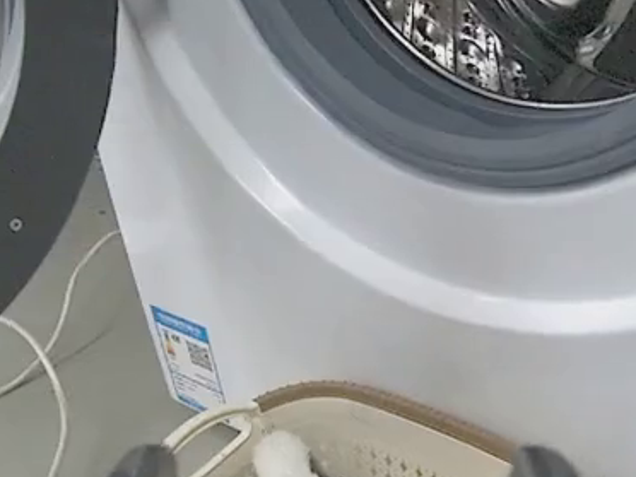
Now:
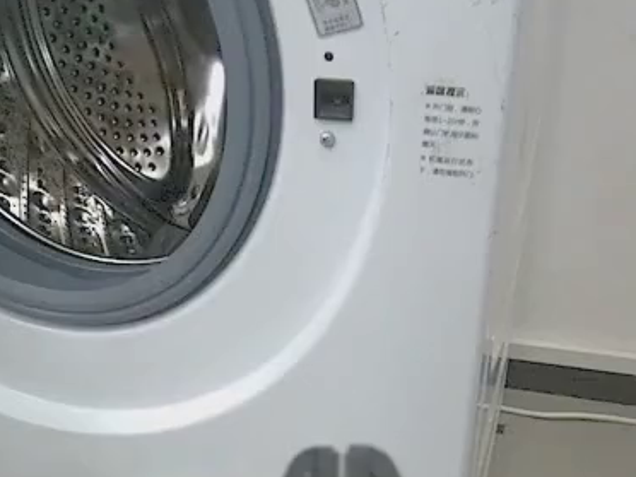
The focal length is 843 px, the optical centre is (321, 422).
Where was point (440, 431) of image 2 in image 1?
out of view
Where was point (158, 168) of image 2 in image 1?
out of view
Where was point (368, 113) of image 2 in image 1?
out of view
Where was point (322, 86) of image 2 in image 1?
out of view
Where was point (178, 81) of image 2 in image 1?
out of view
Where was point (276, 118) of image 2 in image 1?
out of view
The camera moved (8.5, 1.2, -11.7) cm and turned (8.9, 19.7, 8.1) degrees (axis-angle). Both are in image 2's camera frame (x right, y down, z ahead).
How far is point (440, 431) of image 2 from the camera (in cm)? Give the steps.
Match in image 1: out of view, so can't triangulate
Depth by eye ≈ 53.4 cm
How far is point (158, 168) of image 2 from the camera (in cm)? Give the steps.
Match in image 1: out of view, so can't triangulate
Depth by eye ≈ 91.9 cm
